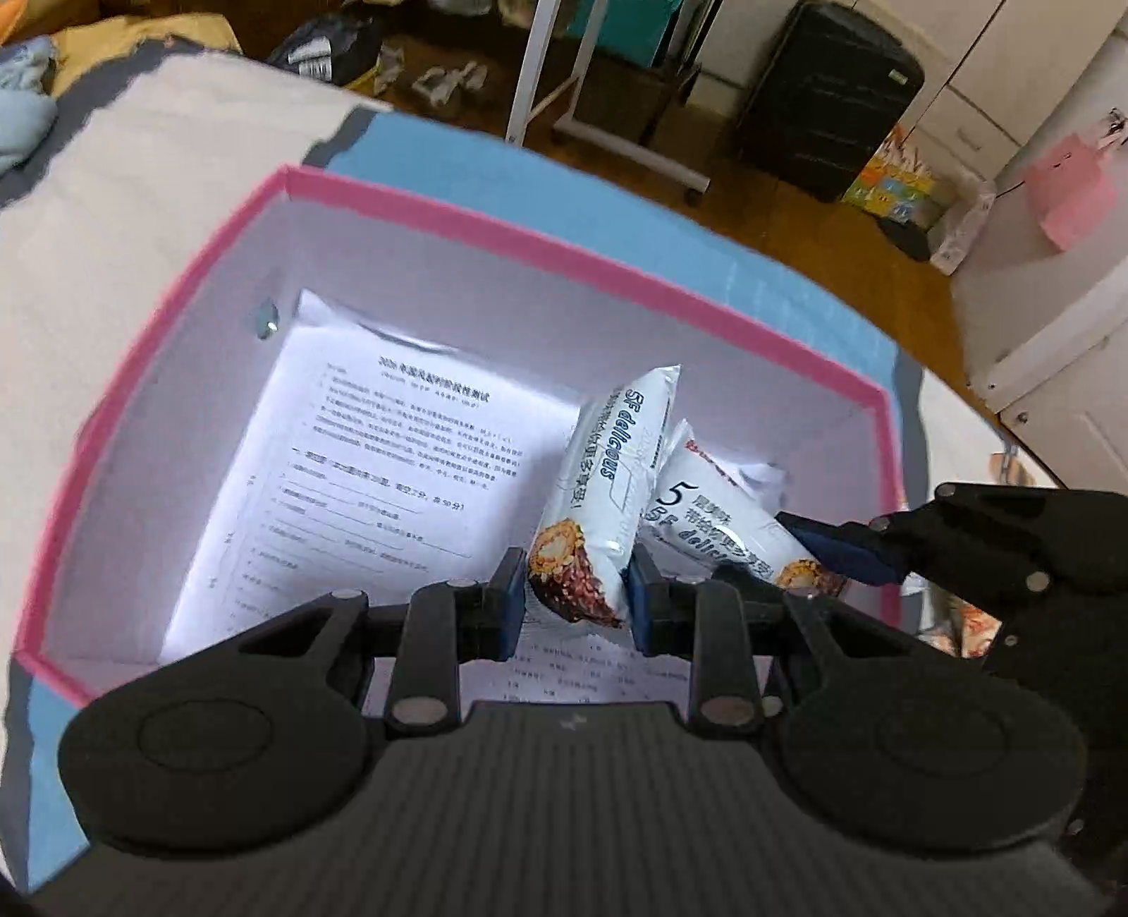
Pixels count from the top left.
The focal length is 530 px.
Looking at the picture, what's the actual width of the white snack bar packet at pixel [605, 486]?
about 3.0 cm
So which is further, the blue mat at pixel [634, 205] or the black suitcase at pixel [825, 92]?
the black suitcase
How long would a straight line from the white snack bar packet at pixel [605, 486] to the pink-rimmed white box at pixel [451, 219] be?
about 11.5 cm
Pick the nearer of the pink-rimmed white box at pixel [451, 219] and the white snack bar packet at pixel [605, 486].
the white snack bar packet
